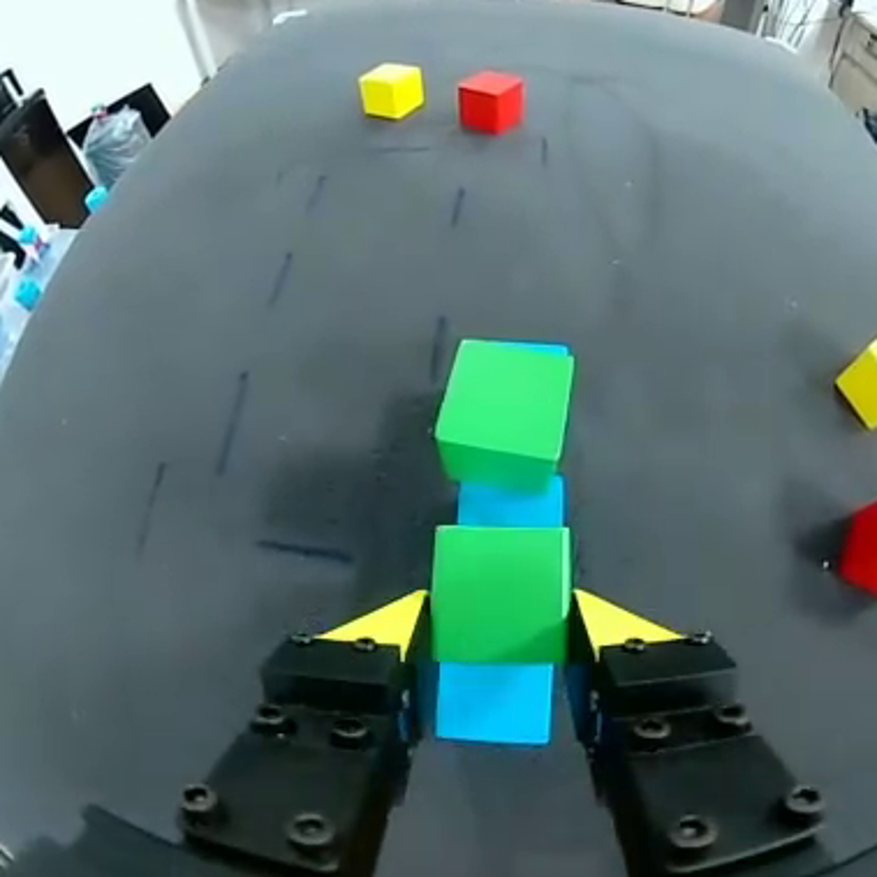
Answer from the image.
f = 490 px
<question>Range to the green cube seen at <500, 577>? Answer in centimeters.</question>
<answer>10cm</answer>
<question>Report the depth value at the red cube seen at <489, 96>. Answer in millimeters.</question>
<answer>249mm</answer>
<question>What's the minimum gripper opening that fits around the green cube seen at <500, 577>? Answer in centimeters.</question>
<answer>3cm</answer>
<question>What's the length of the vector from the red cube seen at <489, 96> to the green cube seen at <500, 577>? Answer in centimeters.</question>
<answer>27cm</answer>
